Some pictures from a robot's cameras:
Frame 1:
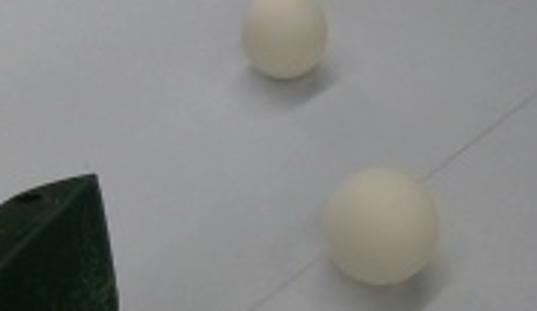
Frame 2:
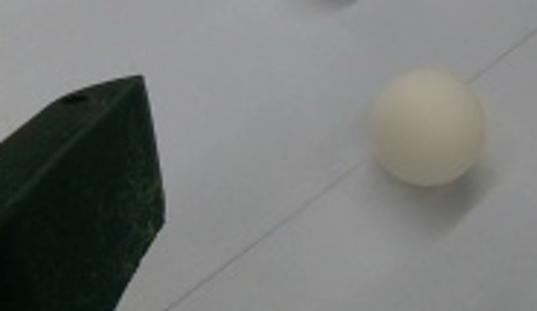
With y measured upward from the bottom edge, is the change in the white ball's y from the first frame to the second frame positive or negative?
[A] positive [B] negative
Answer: A
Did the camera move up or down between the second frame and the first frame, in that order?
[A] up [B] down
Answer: A
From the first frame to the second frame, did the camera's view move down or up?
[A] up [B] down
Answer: B
